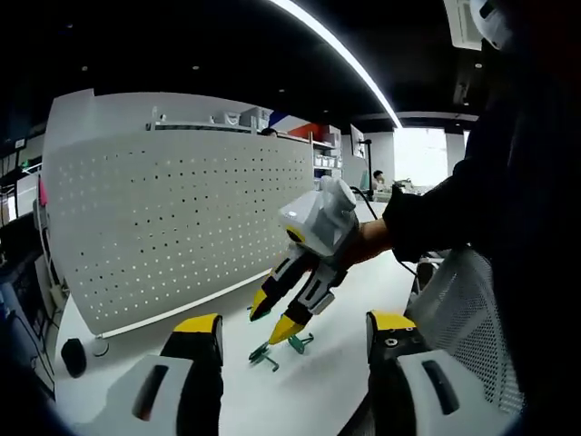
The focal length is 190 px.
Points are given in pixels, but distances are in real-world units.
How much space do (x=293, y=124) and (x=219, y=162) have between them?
434.0 centimetres

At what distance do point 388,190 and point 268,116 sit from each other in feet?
8.623

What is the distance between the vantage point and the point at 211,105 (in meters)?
2.543

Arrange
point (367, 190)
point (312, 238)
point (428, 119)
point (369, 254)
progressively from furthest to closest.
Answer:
point (428, 119) > point (367, 190) > point (369, 254) > point (312, 238)

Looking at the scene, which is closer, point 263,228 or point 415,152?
point 263,228

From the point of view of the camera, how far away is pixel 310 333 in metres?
0.293

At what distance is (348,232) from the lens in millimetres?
201

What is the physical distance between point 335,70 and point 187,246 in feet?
11.185

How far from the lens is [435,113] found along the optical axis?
346.9cm

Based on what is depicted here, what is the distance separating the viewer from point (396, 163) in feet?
16.101

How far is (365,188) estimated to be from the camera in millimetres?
2202

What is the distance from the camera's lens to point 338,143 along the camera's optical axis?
15.876 ft

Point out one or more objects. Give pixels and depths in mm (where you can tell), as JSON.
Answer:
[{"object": "dark sleeve", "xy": [454, 218]}, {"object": "white perforated mounting plate", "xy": [182, 218], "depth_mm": 331}, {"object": "hooks", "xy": [264, 354], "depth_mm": 251}, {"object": "mesh chair", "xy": [472, 309]}]

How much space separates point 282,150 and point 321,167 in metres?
3.942

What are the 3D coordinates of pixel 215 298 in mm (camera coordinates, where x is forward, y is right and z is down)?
(402, -180, 172)

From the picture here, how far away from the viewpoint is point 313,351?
0.842 feet

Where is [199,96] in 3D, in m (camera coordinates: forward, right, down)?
(2.343, -1.514, -2.080)

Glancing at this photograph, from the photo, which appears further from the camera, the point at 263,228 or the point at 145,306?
the point at 263,228
